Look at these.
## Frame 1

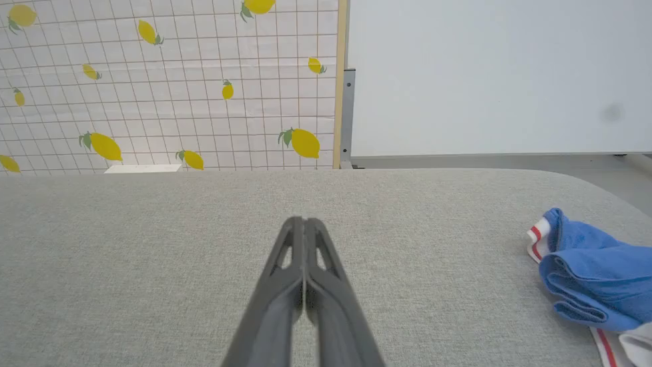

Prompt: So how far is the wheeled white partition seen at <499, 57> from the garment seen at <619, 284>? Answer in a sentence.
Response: A string stretched from the wheeled white partition seen at <499, 57> to the garment seen at <619, 284> would measure 36.0 inches.

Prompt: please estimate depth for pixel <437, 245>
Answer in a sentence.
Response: The camera sees pixel <437, 245> at a depth of 12.0 inches.

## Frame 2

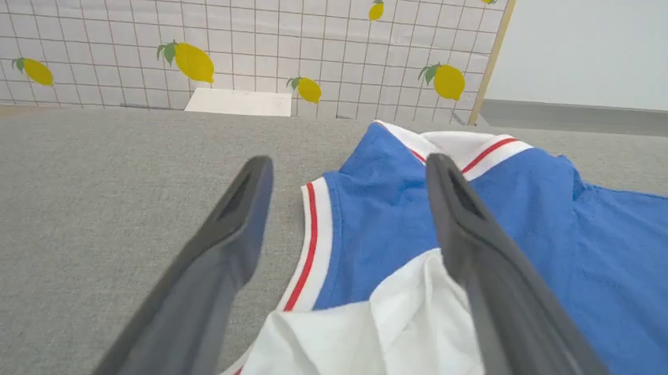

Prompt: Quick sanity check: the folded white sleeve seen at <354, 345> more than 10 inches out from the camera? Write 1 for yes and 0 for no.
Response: 0

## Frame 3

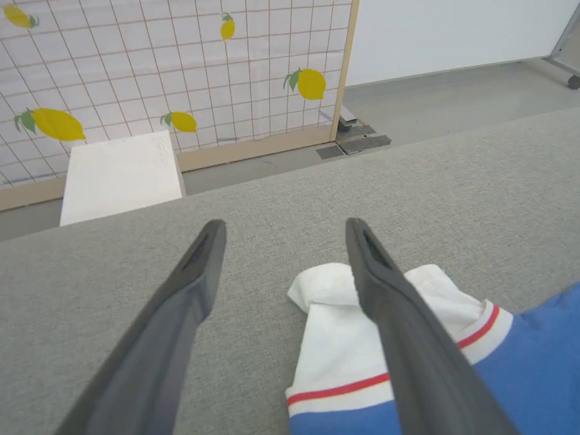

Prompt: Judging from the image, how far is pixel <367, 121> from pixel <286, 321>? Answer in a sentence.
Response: Going straight from pixel <367, 121> to pixel <286, 321> covers 34.4 inches.

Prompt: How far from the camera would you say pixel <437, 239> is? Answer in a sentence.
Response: In camera coordinates, pixel <437, 239> has a depth of 10.4 inches.

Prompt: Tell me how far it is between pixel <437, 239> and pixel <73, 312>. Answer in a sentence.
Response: Measured point to point, pixel <437, 239> and pixel <73, 312> are 11.3 inches apart.

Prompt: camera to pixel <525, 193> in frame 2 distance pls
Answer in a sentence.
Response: The distance from the camera to pixel <525, 193> in frame 2 is 11.4 inches.

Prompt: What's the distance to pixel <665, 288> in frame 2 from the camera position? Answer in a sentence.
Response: Seen from the camera, pixel <665, 288> in frame 2 lies at a depth of 10.3 inches.

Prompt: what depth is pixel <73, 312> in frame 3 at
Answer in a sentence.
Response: The estimated depth of pixel <73, 312> in frame 3 from the camera is 8.3 inches.

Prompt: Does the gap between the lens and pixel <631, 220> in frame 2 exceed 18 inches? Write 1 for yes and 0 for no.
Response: 0

